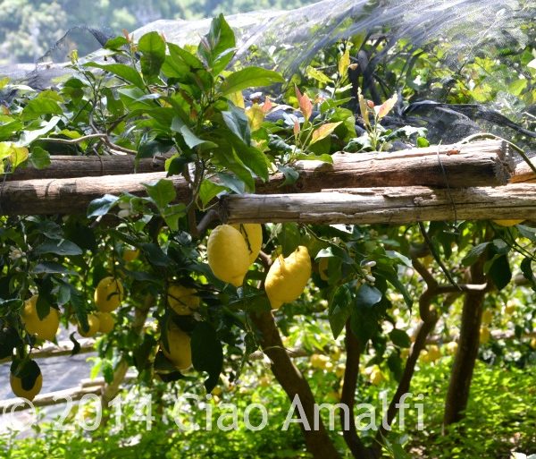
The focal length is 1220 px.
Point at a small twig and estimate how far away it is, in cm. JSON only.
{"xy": [89, 138], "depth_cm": 225.9}
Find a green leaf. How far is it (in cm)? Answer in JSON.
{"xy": [207, 353], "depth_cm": 229.3}
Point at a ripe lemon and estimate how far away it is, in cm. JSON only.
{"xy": [288, 277], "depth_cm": 216.5}
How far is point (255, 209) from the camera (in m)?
1.897
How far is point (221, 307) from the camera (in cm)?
245.1
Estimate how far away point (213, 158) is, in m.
1.933
